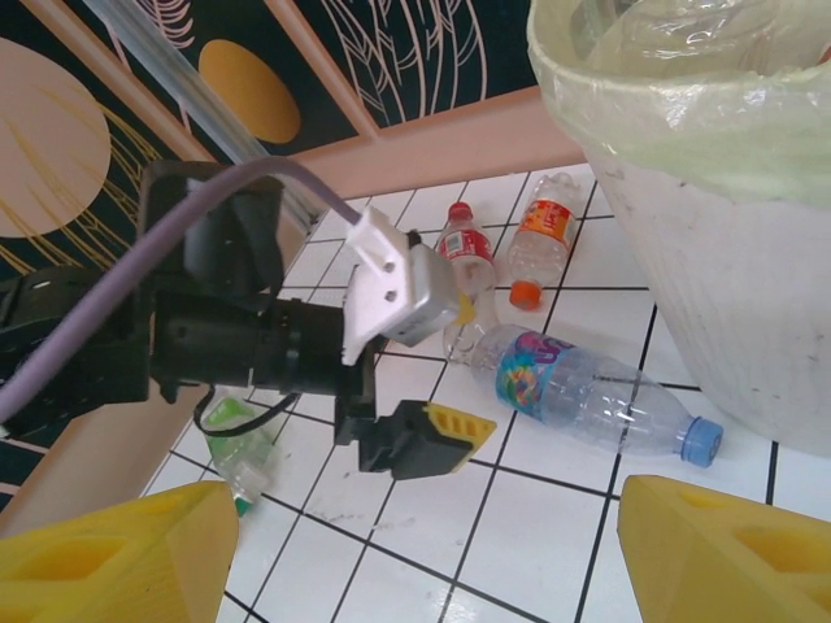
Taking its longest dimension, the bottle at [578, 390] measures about 20.4 centimetres.
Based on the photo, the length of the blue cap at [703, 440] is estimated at 3.1 centimetres.
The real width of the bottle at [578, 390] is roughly 6.7 centimetres.
